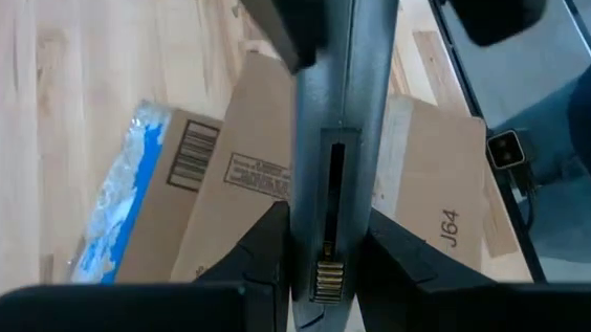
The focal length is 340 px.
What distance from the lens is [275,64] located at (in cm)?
26.0

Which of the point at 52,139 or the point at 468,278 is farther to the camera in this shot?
the point at 52,139

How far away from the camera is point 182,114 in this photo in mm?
384

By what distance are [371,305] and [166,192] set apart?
0.311 meters

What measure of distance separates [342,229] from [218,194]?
0.154 metres

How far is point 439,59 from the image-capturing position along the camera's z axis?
50.4 centimetres

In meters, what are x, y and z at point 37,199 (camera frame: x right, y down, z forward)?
(-0.250, 0.033, 0.323)

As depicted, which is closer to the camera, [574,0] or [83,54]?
[83,54]

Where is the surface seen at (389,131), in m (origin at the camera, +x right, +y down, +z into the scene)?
(0.073, -0.027, 0.265)

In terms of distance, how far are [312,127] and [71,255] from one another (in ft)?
1.120

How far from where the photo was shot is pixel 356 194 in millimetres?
76

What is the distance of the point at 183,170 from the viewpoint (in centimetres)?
36.6

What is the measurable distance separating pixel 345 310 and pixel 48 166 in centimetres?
35.8

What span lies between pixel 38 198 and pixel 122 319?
37.0 centimetres

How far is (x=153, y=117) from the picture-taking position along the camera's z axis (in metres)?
0.375

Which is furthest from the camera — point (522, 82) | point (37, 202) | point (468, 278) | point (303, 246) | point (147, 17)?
point (522, 82)

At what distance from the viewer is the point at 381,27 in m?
0.061

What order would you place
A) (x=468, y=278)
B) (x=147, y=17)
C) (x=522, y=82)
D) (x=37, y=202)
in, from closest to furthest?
(x=468, y=278), (x=37, y=202), (x=147, y=17), (x=522, y=82)

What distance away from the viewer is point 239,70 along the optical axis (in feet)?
1.371

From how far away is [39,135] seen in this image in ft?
1.115

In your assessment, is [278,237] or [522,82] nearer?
[278,237]

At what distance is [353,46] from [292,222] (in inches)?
1.68

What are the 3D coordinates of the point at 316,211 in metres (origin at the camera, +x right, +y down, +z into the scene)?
(0.005, 0.010, 0.077)
